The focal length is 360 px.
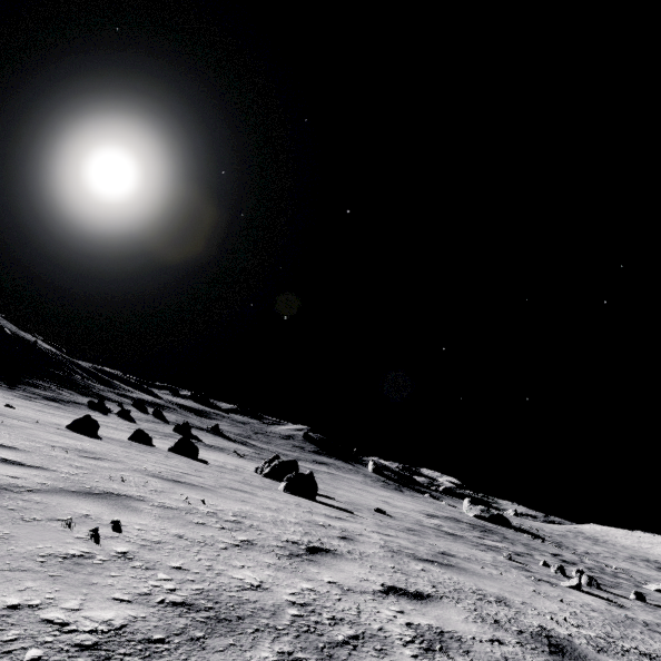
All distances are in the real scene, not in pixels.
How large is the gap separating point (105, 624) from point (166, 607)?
321 millimetres

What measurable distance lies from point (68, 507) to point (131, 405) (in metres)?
52.2

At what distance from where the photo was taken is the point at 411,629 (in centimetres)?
217

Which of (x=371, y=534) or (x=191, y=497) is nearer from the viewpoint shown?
(x=191, y=497)

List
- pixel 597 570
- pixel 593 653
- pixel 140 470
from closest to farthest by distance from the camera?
pixel 593 653 → pixel 140 470 → pixel 597 570

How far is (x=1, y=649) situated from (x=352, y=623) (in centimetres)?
164

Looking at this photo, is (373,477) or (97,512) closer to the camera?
(97,512)

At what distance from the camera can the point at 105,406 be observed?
3680 cm

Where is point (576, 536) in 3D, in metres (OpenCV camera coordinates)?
(50.74, 42.85, 71.31)

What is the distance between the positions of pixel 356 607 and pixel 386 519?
11.0 meters

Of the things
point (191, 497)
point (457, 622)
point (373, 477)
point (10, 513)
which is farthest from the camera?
point (373, 477)

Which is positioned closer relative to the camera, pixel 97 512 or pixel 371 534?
pixel 97 512

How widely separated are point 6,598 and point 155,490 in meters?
3.37

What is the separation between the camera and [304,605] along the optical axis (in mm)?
2076

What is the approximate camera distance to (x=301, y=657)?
4.92ft

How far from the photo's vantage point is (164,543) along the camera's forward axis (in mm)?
2500

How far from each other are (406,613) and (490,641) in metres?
0.57

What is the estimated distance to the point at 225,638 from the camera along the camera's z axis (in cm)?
149

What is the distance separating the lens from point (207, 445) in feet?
97.8

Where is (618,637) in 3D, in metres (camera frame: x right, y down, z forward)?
(2.97, 3.18, 3.54)

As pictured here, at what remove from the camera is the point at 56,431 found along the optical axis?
881 centimetres

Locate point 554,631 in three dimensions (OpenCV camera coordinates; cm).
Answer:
(200, 270, 307)

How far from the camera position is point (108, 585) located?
5.46 ft
